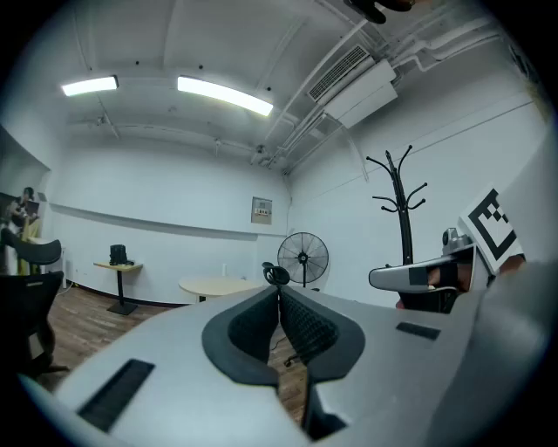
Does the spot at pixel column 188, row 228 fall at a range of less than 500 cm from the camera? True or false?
True.
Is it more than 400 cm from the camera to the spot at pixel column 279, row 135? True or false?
False.
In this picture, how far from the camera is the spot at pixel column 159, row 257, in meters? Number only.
1.905
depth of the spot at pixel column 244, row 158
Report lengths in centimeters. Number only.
301.2
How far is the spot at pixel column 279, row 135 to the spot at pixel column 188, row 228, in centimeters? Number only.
262.8
